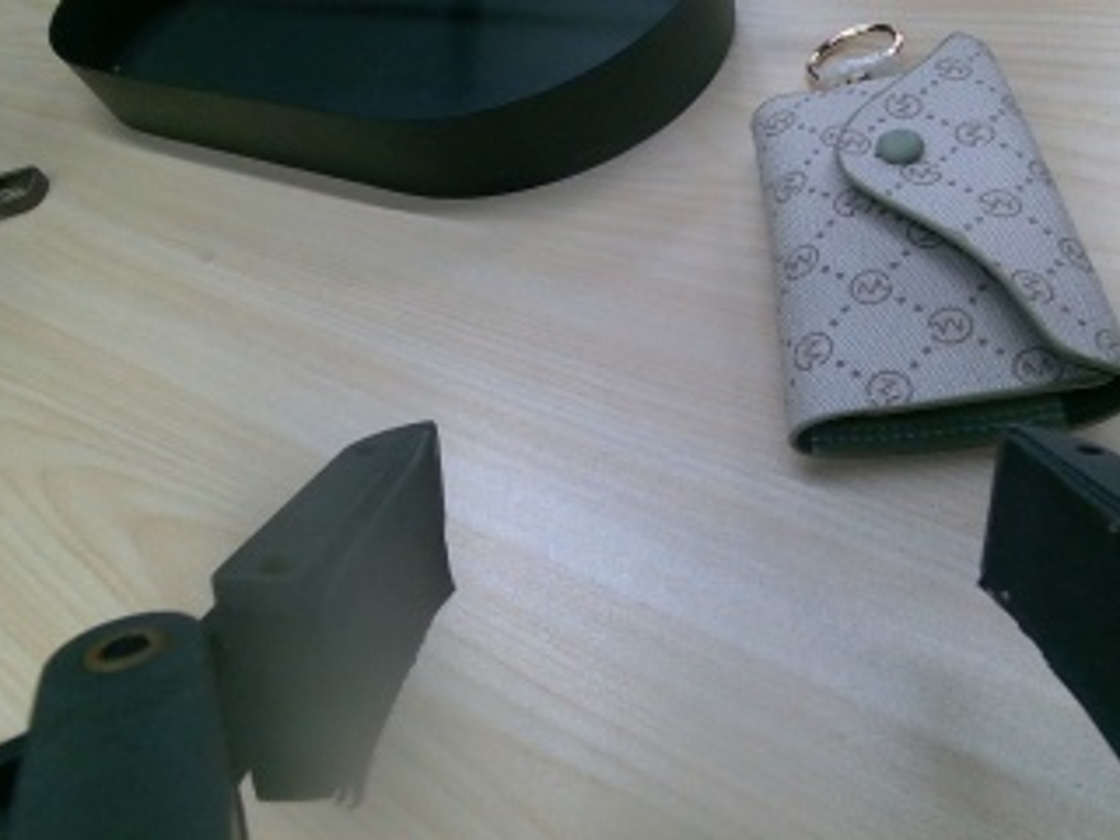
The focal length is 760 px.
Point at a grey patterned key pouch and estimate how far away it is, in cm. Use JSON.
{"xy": [953, 341], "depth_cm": 14.8}
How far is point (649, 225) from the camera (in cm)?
21.2
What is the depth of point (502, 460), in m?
0.180
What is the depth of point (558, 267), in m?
0.210
